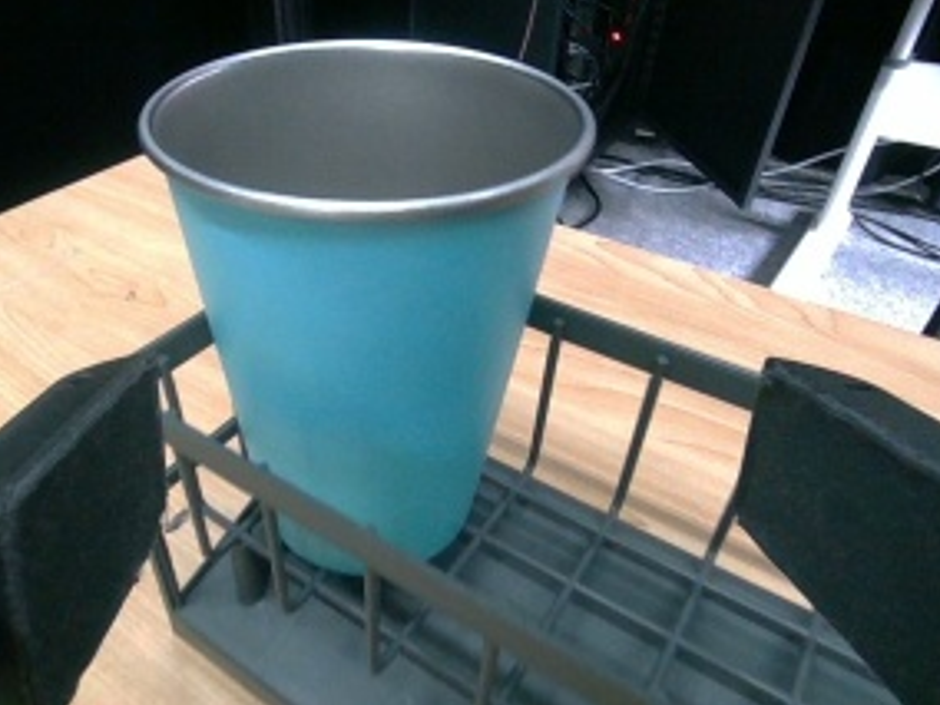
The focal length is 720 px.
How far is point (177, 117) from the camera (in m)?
0.147
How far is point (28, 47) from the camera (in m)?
1.092
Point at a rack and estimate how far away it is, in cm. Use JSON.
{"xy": [574, 670], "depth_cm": 11.1}
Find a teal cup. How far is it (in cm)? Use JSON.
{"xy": [369, 160], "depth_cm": 18.2}
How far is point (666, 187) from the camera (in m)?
1.818
